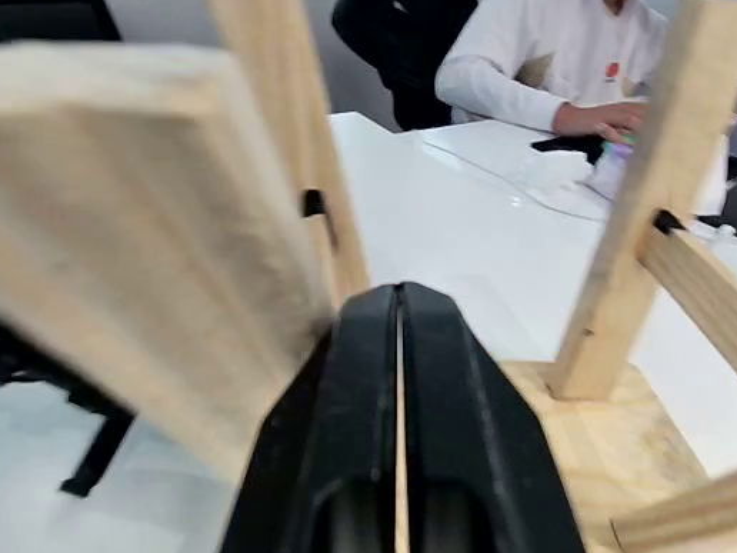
point <42, 515> camera range:
22.9 cm
point <286, 396> depth:
6.5 cm
point <596, 473> camera depth:
24.4 cm
which nearer point <687, 506> vs point <46, 149>:
point <46, 149>
point <680, 223> depth value:
18.9 cm
